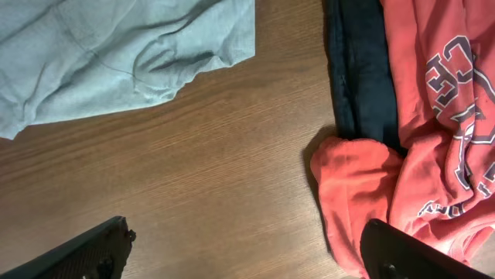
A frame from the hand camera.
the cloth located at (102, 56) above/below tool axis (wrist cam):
Up: 38 mm
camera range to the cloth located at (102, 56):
283 mm
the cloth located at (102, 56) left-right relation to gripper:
Left
